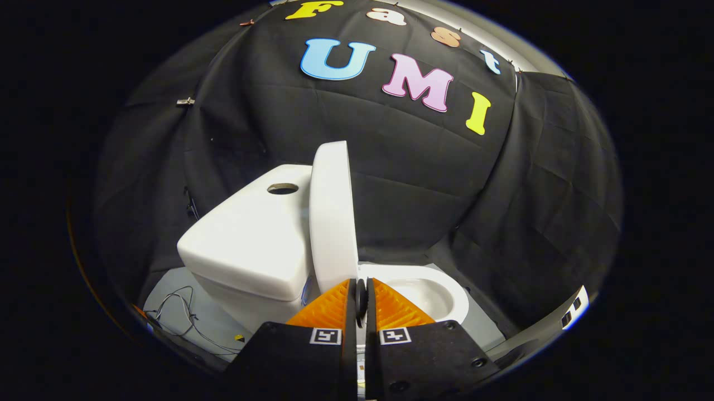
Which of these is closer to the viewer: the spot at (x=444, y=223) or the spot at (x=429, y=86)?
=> spot at (x=429, y=86)
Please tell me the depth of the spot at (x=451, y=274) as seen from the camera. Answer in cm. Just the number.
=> 109.3
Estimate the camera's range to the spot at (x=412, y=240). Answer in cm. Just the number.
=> 112.9
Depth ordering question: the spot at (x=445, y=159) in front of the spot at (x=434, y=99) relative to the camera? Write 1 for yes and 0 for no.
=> 0
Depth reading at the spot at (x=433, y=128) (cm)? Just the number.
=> 77.1
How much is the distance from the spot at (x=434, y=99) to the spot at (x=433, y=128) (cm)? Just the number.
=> 18.2
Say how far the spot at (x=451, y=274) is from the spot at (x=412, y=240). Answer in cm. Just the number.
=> 42.8
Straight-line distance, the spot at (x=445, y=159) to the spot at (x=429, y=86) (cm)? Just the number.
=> 46.1
